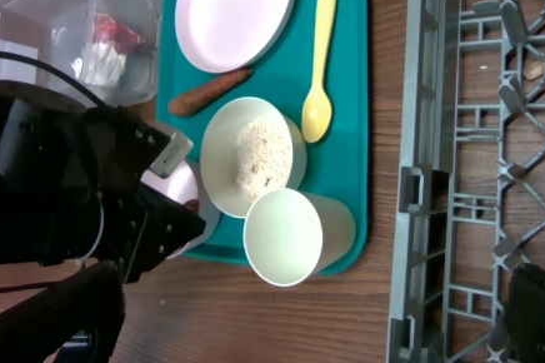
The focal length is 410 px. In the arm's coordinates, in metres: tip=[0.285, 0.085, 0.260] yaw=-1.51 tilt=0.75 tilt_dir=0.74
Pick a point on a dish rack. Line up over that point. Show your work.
Dish rack: at (463, 229)
Going straight down, the gripper lands at: (481, 220)
Offset right in the image ~ -0.016 m
Offset up in the image ~ -0.009 m
Image right, in the arm's axes = (cos(yaw), sin(yaw)) = (cos(-1.51), sin(-1.51)) = (0.061, -0.998)
Image up, in the arm's axes = (-sin(yaw), cos(yaw)) = (0.998, 0.061)
Move = offset right * image right + offset up * image up = -0.016 * (0.061, -0.998) + (-0.009) * (0.998, 0.061) = (-0.010, 0.015) m
Goal = tip + move = (0.285, 0.085) + (-0.010, 0.015) = (0.275, 0.100) m
Length of the move = sqrt((-0.010)**2 + 0.015**2) = 0.018 m
Lined up already (within 0.02 m)? 0.018 < 0.02, so yes
